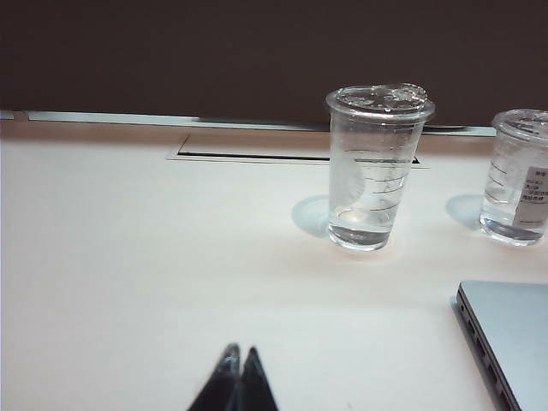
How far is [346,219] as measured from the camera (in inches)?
15.24

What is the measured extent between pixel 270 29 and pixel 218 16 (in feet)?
0.273

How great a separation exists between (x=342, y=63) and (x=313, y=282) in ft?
1.411

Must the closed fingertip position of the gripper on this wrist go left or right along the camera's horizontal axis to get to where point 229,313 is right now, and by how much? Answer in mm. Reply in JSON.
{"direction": "left", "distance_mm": 33}

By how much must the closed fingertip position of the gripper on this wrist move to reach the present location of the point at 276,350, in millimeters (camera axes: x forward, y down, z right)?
(193, 69, 6)

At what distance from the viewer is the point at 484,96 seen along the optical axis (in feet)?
2.192

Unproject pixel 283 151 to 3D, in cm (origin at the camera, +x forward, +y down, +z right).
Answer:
(63.4, -8.9, 0.4)

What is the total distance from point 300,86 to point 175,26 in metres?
0.222

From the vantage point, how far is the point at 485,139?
2.386 feet

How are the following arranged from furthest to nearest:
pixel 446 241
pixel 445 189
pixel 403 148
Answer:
pixel 445 189 → pixel 446 241 → pixel 403 148

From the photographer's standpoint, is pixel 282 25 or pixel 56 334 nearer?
pixel 56 334

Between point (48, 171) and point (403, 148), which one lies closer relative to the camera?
point (403, 148)

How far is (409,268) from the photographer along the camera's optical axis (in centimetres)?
38.0

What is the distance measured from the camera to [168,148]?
62.6 centimetres

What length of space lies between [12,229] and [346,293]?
35.2cm

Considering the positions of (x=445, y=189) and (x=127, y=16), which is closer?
(x=445, y=189)

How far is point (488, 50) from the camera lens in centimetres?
62.7

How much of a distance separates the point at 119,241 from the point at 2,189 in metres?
0.208

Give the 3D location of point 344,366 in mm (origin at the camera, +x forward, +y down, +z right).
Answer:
(278, 114, 45)

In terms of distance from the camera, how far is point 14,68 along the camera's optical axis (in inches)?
26.69

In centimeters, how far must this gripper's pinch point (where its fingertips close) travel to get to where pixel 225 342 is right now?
21.0

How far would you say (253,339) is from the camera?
297 mm

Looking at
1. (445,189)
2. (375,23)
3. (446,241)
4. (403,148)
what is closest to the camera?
(403,148)

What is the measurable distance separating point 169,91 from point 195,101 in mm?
47

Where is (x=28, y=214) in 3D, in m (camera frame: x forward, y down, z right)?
(0.439, 0.009, -0.284)

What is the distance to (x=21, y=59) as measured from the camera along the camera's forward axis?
26.32 inches

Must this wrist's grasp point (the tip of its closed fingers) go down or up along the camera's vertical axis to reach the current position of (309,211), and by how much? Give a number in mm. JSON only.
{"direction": "up", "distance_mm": 32}
